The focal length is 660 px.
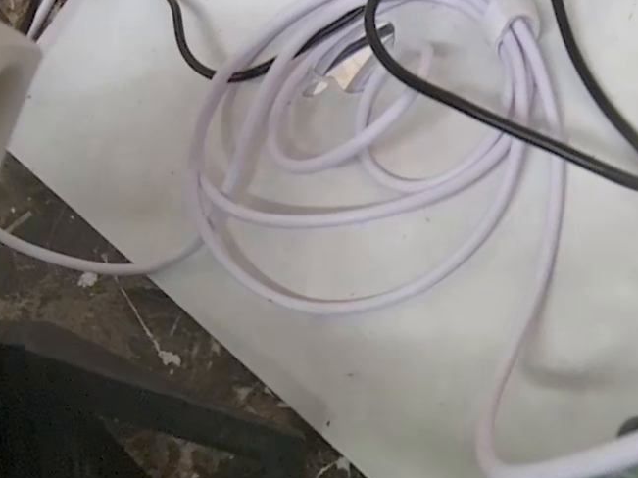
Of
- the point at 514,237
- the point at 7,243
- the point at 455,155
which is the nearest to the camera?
the point at 514,237

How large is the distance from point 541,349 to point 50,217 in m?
0.223

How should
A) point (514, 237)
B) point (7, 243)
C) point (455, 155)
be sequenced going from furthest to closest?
point (7, 243)
point (455, 155)
point (514, 237)

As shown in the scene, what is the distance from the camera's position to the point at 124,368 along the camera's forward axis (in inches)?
7.11

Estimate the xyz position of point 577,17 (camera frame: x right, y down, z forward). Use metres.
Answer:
(0.085, -0.066, 0.215)

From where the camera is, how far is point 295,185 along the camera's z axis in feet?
0.792

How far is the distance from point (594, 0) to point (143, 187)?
175 mm

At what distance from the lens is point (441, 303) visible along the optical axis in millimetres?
199

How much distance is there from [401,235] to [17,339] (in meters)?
0.110

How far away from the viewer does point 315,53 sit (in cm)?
25.9

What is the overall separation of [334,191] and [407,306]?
4.9 centimetres

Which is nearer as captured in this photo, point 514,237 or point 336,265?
point 514,237

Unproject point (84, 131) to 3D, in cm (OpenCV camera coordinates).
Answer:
(-9.2, -3.8, 30.0)

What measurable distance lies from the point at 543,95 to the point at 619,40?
0.096ft

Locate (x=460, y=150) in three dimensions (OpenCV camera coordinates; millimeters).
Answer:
(48, -26, 217)

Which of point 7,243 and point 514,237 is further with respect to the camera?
point 7,243

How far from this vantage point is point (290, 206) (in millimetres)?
239

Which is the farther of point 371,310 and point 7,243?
point 7,243

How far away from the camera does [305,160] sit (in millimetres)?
239

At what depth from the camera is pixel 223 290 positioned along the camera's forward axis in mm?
239

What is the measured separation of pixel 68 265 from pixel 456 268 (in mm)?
170

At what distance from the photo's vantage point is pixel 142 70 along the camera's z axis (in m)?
0.298

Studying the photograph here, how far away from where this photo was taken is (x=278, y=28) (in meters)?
0.270
